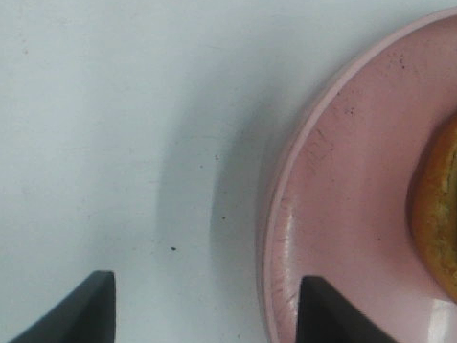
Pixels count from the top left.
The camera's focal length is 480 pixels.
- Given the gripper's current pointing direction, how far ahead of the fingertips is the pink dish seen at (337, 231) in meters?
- 0.080 metres.
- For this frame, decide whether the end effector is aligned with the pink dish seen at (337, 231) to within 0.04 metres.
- No.
